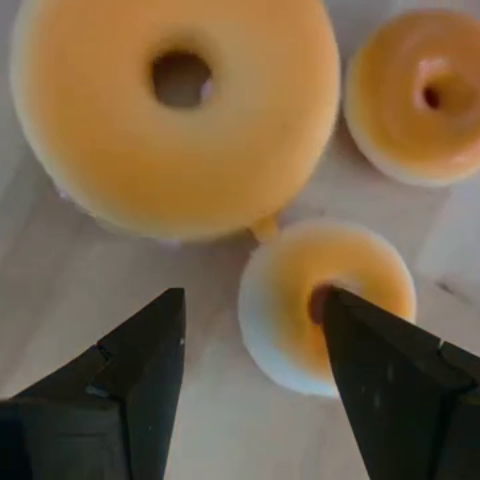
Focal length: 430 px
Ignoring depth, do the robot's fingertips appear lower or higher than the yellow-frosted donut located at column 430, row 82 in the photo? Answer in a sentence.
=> In the photo, the robot's fingertips appear lower than the yellow-frosted donut located at column 430, row 82.
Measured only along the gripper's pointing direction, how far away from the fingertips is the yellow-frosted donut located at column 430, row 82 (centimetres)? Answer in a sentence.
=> Counting only the direction the gripper points, the yellow-frosted donut located at column 430, row 82 is ahead of the jaw tips by 2.8 cm.
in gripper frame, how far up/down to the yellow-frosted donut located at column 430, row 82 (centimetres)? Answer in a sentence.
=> The up/down move of the end effector in its own frame that lines it up with the yellow-frosted donut located at column 430, row 82 is 5.4 cm up.
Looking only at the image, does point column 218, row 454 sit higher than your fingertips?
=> No.
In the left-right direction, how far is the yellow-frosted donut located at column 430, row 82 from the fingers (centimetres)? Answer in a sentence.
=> The off-center distance of the yellow-frosted donut located at column 430, row 82 from the gripper centerline is 4.6 cm right.
